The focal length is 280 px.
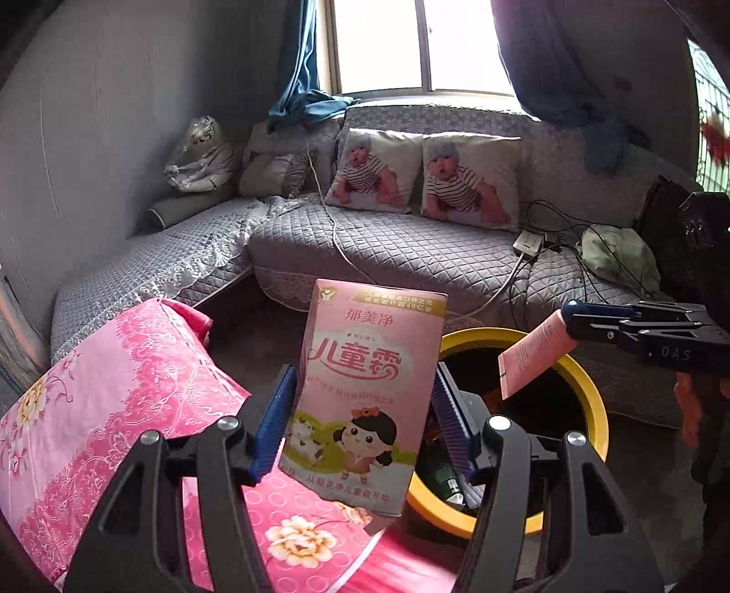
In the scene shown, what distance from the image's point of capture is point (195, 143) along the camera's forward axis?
124.9cm

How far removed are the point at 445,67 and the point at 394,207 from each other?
1.110 m

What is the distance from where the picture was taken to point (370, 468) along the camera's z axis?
87 millimetres

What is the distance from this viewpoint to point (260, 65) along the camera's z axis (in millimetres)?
1609

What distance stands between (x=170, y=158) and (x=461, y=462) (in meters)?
1.843

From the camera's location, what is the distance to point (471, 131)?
100.0 cm

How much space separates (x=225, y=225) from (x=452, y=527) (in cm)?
128.6

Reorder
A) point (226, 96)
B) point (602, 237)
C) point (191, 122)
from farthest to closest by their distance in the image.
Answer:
1. point (226, 96)
2. point (191, 122)
3. point (602, 237)

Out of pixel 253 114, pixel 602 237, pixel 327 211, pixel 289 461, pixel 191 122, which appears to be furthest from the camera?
pixel 253 114

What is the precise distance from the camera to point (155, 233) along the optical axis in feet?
4.093

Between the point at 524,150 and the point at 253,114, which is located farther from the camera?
the point at 253,114

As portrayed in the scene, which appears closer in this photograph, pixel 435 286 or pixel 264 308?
pixel 435 286

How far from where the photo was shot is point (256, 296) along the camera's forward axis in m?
1.191

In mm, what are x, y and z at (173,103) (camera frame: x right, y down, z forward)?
(-1279, -1291, 1196)

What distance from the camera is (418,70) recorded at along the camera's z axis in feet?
4.297

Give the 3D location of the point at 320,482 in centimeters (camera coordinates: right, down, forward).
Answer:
(-1.7, 7.0, 8.8)

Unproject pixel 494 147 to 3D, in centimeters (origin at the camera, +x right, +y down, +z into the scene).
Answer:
(48.2, -55.3, 85.3)

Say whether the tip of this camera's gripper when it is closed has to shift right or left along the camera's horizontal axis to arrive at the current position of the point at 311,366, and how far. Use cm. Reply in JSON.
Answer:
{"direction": "left", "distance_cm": 2.0}

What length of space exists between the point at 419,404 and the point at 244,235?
3.689 feet

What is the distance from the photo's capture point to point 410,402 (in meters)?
0.093

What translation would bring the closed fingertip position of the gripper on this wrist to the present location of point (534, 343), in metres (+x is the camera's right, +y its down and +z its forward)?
(0.129, 0.000, 0.052)

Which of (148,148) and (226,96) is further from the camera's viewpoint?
(226,96)

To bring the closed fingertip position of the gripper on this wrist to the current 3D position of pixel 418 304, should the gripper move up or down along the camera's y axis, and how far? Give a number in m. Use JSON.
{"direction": "up", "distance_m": 0.032}

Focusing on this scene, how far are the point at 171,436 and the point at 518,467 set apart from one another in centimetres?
30.1

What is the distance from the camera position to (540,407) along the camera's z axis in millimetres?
318

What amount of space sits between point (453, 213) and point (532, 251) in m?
0.340

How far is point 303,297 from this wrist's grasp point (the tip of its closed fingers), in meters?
0.874
